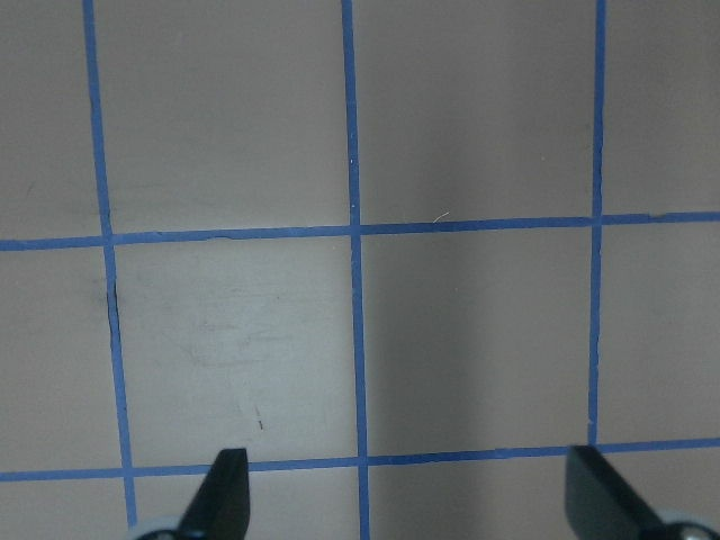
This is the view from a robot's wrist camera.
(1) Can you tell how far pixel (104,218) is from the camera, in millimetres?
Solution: Around 505 millimetres.
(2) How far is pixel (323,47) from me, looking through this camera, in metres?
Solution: Around 0.494 metres.
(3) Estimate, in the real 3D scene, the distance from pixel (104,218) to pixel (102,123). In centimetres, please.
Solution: Around 9.1 centimetres.
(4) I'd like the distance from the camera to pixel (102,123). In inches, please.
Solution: Around 19.5 inches.
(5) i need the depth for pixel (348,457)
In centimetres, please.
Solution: Around 54.0 centimetres.
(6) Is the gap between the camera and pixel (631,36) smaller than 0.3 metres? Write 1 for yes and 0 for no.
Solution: 0
